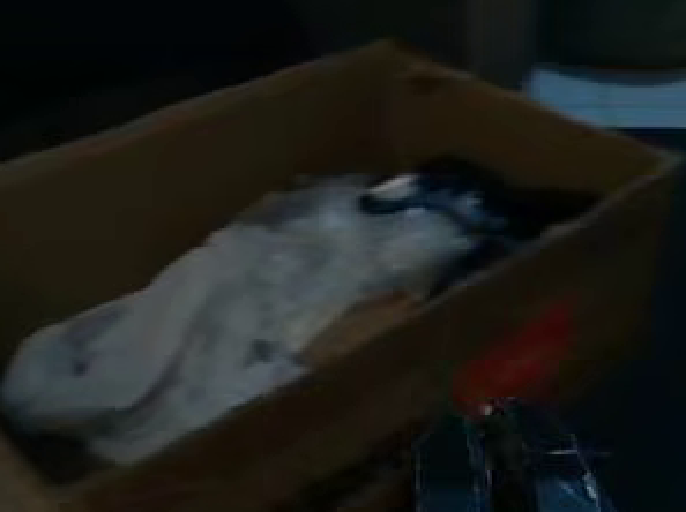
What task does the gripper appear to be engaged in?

The gripper appears to be placing items into an open box or taking items out of it, although the photo does not show which.

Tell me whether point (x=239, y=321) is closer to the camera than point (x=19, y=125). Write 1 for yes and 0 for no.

1

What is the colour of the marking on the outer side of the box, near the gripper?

The marking is red.

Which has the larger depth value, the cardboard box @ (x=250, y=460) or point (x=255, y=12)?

point (x=255, y=12)

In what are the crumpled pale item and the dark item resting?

They are resting inside an open cardboard box.

